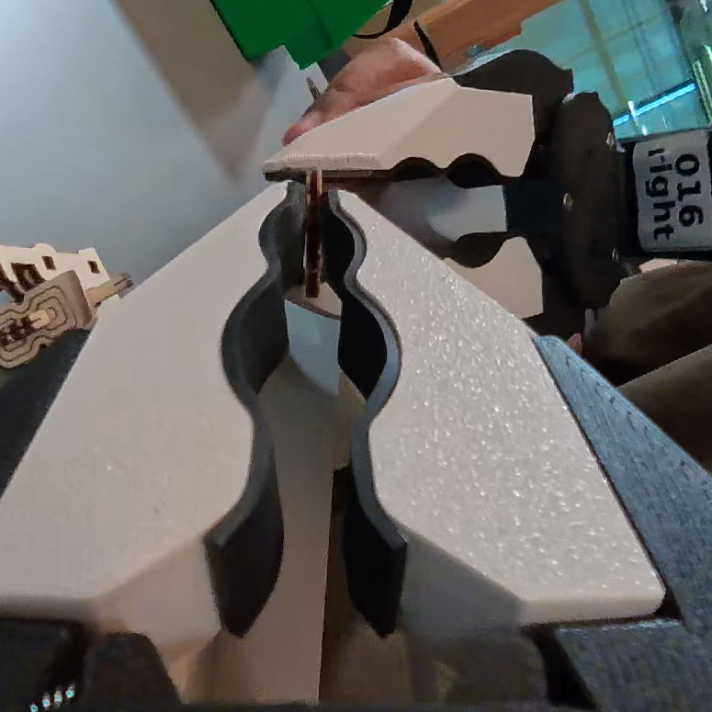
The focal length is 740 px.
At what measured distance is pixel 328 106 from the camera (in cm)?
23.6

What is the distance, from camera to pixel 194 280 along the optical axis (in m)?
0.10

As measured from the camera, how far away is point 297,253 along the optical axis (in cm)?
11.6

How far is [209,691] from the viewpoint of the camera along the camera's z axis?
182mm

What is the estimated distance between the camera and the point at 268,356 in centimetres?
10.7

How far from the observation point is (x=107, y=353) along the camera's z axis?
91 mm

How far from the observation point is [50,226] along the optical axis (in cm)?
18.7

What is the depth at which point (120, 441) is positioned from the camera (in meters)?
0.08
